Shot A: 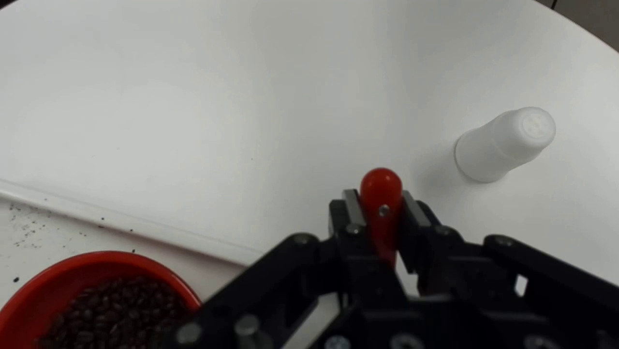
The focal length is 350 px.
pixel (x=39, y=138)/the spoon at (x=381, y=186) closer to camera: spoon at (x=381, y=186)
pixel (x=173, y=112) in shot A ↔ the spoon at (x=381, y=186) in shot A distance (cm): 23.6
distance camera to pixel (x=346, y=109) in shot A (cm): 31.1
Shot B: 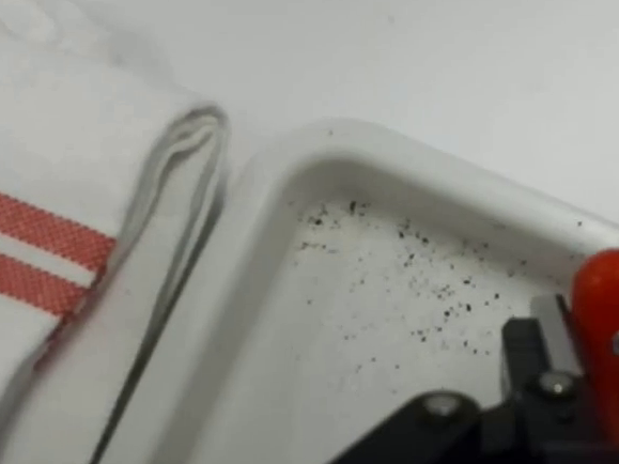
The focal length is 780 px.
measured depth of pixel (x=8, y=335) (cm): 20.2
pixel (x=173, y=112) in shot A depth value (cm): 32.1
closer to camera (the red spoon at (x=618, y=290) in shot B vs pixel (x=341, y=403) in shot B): red spoon at (x=618, y=290) in shot B
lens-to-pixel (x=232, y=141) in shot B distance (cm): 27.2
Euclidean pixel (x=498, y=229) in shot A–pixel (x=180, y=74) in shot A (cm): 30.5
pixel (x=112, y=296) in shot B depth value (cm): 21.7
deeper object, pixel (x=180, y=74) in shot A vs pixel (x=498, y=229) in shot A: pixel (x=180, y=74) in shot A
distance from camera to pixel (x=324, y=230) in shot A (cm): 29.0
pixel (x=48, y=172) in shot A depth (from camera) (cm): 31.7
